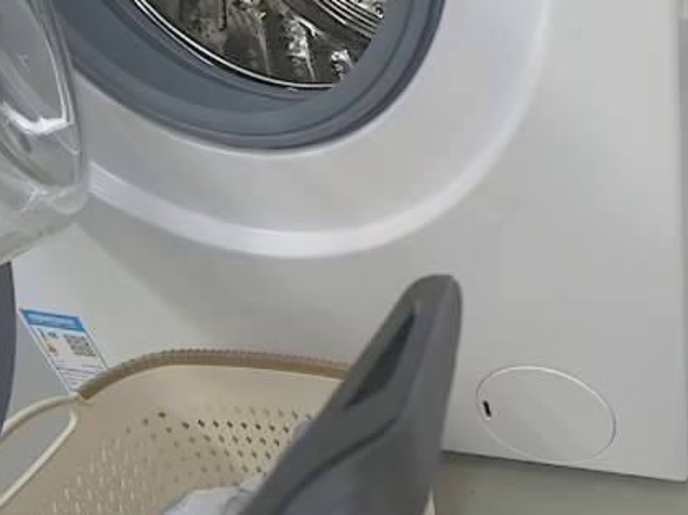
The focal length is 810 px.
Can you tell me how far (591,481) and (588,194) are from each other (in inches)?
10.59

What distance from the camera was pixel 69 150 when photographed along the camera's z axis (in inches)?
16.02

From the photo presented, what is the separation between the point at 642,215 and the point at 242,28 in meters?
0.350

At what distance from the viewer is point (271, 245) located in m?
0.611

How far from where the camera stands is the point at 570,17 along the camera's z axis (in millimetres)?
396

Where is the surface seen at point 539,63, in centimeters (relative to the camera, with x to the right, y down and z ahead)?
(10.2, -10.5, 42.6)

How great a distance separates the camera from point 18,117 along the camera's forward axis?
1.279ft

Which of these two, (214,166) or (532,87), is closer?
(532,87)

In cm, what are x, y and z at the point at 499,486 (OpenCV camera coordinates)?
(11.9, 17.8, 64.2)

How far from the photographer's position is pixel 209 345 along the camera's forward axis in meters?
0.700

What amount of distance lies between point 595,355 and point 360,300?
0.556 ft

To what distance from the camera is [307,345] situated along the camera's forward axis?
647mm

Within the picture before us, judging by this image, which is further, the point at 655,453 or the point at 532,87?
the point at 655,453

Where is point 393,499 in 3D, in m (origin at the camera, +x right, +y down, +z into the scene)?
(0.005, 0.025, 0.089)

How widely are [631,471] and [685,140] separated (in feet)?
0.888

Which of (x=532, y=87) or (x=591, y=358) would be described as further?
(x=591, y=358)

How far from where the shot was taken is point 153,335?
725 millimetres

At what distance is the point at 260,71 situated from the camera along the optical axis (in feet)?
2.039

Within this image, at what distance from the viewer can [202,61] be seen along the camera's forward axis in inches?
24.31

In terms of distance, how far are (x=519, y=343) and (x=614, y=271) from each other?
0.325 feet

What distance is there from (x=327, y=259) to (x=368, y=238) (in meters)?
0.037
